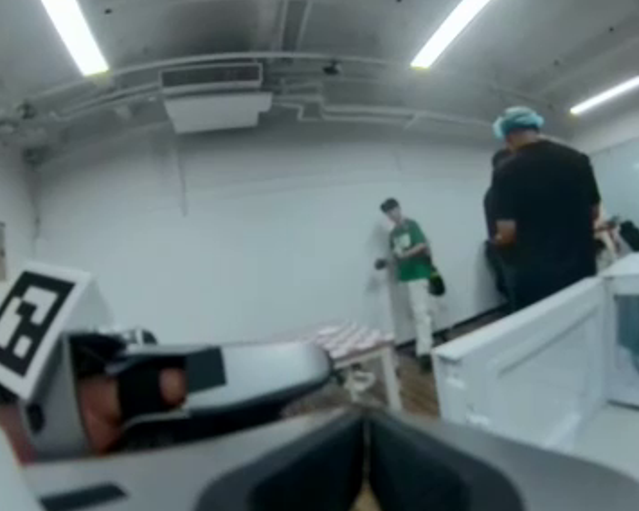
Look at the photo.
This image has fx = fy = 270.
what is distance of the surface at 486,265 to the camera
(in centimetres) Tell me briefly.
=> In camera coordinates, the surface at 486,265 has a depth of 356.9 cm.
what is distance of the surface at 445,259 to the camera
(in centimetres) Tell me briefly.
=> In camera coordinates, the surface at 445,259 has a depth of 342.6 cm.
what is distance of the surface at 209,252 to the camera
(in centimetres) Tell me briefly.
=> In camera coordinates, the surface at 209,252 has a depth of 284.8 cm.
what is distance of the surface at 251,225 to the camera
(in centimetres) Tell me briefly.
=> In camera coordinates, the surface at 251,225 has a depth of 296.4 cm.
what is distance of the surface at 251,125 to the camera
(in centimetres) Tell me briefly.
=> In camera coordinates, the surface at 251,125 has a depth of 291.0 cm.
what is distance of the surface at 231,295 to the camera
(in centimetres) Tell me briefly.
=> In camera coordinates, the surface at 231,295 has a depth of 284.3 cm.
